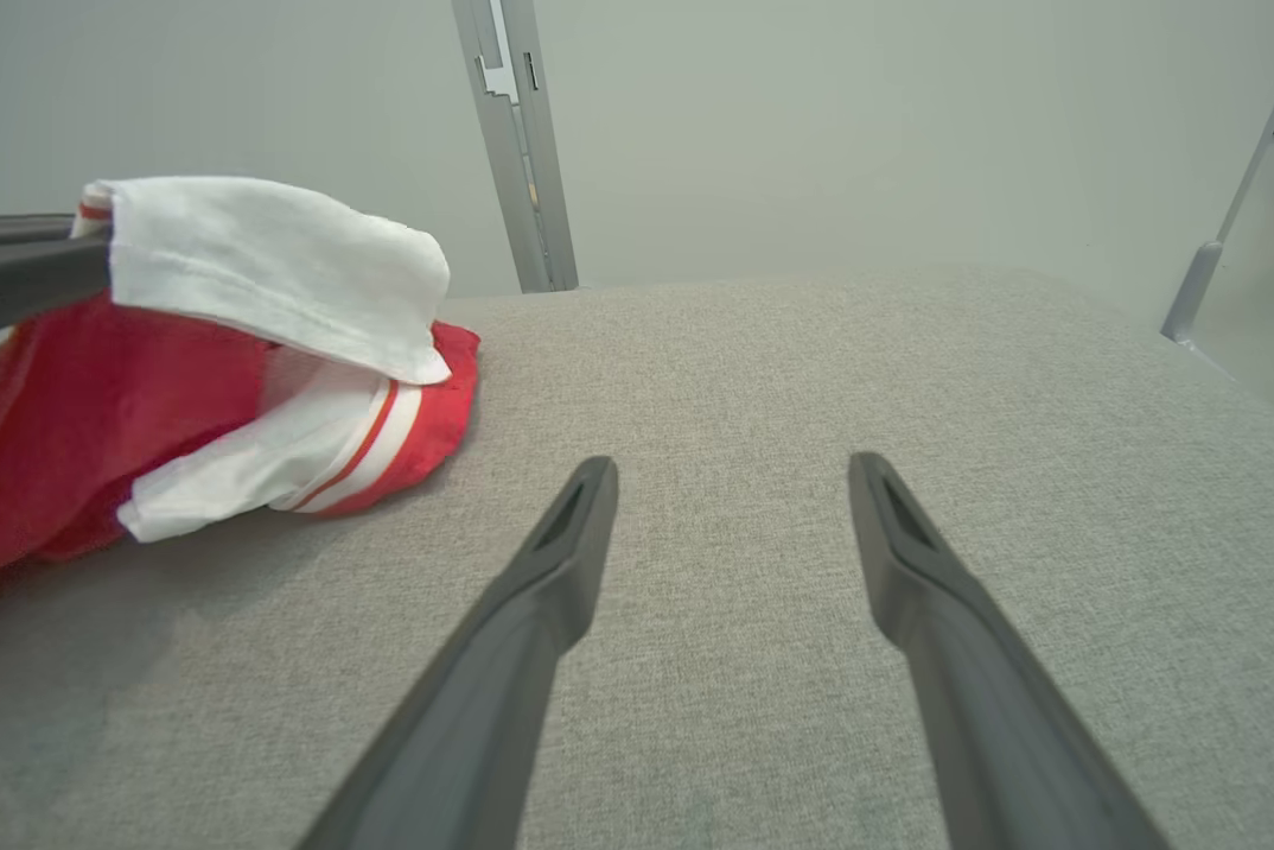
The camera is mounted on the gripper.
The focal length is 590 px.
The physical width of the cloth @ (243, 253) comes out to 0.055 metres.
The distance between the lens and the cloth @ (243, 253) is 0.194 metres.
